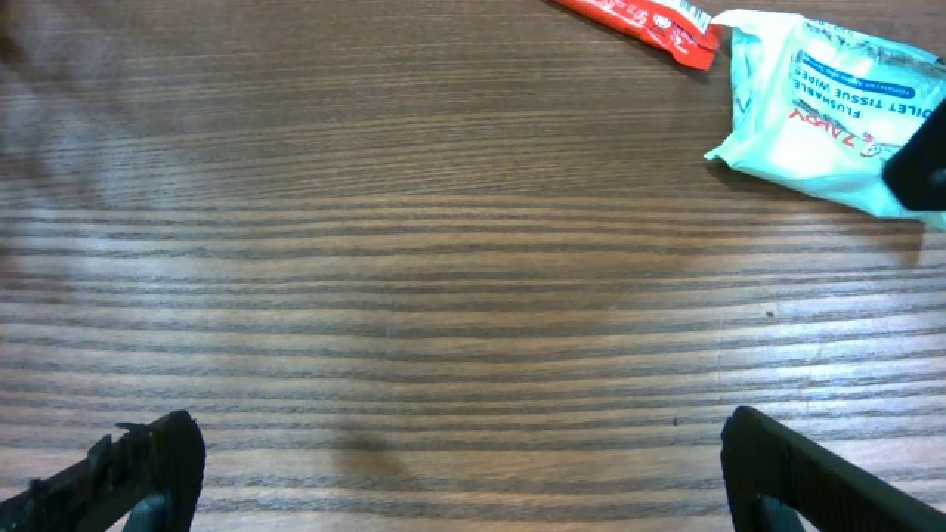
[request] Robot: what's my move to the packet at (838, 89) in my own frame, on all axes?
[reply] 143 millimetres to the right; 53 millimetres up; 127 millimetres forward
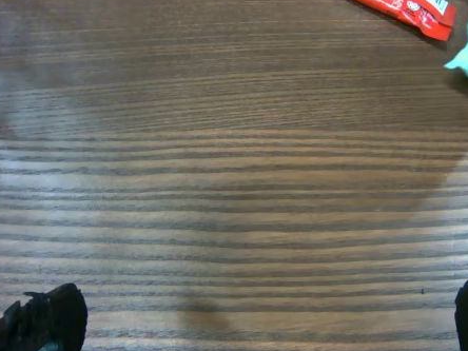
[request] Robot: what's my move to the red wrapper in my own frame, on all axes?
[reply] 84 millimetres to the right; 76 millimetres up; 160 millimetres forward
